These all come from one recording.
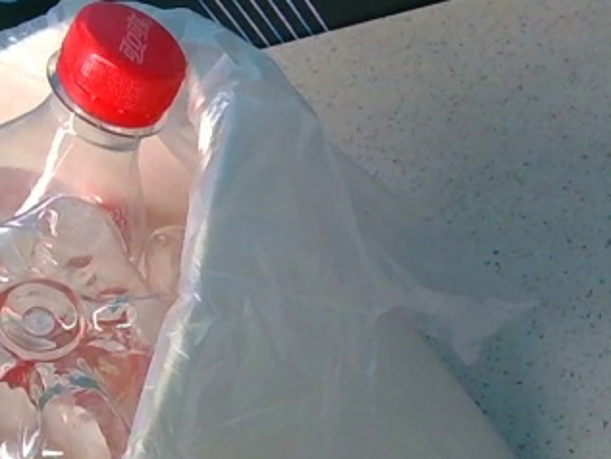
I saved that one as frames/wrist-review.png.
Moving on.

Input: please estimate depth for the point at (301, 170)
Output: 6.8in
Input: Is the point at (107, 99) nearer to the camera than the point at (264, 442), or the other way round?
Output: the point at (264, 442)
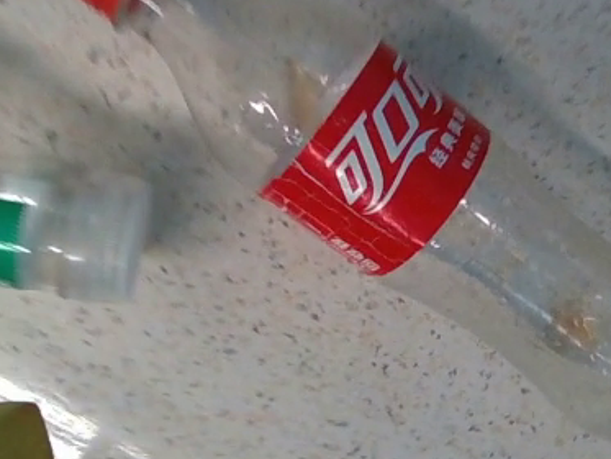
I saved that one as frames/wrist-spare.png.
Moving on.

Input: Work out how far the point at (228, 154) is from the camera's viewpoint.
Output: 9.2in
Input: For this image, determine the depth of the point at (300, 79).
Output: 9.1in
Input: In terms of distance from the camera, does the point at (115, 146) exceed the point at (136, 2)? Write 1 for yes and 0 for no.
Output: 1
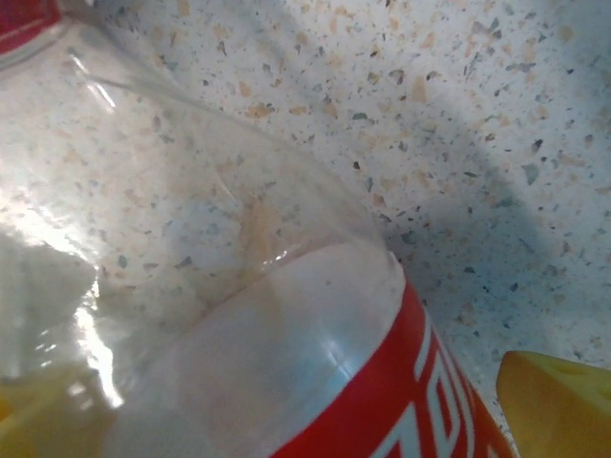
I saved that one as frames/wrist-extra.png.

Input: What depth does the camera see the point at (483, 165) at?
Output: 3.7in
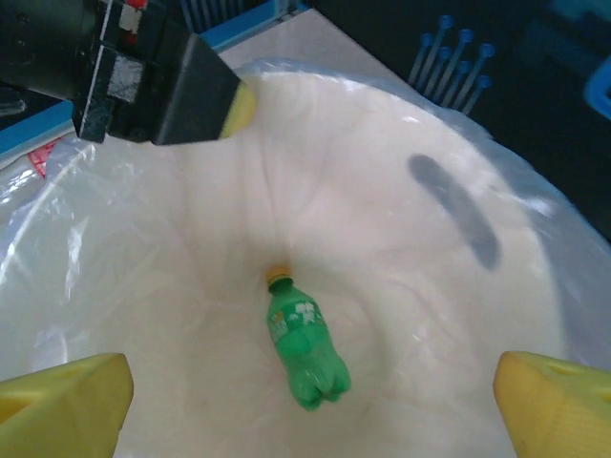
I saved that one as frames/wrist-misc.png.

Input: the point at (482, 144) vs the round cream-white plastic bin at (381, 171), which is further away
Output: the round cream-white plastic bin at (381, 171)
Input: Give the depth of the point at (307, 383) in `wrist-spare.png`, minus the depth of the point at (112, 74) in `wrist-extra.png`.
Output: 6.6in
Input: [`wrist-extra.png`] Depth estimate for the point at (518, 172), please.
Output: 3.8in
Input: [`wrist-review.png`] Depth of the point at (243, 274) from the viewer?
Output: 5.9in
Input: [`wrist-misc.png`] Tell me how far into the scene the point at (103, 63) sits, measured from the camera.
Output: 6.0in
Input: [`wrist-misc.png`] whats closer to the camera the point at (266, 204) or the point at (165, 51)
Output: the point at (165, 51)
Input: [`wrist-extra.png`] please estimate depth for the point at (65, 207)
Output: 3.6in
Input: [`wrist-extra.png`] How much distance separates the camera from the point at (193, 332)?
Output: 3.9in
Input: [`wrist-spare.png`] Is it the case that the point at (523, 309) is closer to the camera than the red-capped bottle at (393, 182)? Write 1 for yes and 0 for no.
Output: 0
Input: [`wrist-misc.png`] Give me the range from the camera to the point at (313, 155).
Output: 11.4in
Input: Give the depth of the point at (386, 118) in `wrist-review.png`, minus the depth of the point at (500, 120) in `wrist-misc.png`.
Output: 3.3in
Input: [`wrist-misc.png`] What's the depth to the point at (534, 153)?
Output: 20.8in
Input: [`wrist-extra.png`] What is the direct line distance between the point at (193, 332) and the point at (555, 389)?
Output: 3.3in
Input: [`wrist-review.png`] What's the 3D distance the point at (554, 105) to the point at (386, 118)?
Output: 5.6in
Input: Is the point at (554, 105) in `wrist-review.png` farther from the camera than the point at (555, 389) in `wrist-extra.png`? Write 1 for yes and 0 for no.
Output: 1
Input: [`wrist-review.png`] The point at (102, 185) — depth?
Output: 8.2in
